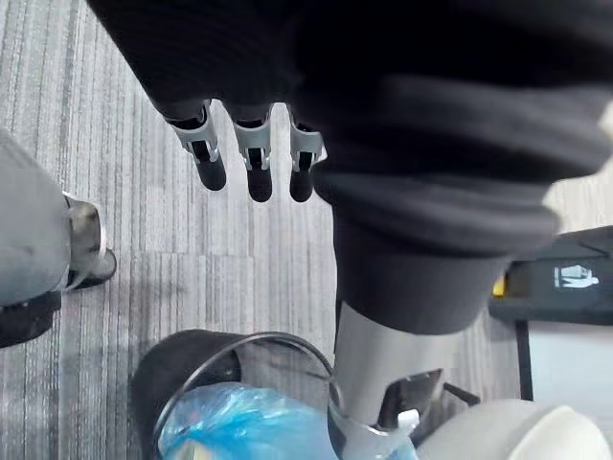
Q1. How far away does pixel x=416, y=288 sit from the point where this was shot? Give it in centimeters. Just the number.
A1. 6.3

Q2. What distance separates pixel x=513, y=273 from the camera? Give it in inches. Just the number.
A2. 47.8

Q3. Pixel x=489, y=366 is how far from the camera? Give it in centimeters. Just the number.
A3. 105.4

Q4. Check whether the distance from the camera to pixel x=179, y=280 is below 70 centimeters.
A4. Yes.

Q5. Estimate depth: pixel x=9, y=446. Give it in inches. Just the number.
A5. 14.1

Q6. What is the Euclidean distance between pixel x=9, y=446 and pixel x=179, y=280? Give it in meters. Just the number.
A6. 0.288

